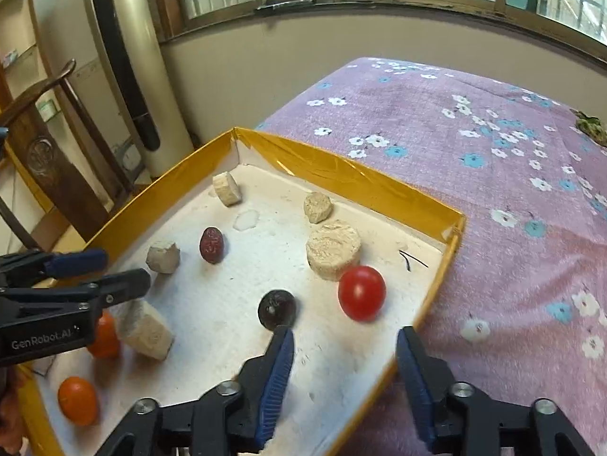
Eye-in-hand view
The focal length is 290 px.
farther from camera (the purple floral cloth vs the tomato): purple floral cloth
width of the tomato in scene (mm): 28
depth of the dark fruit (mm): 163
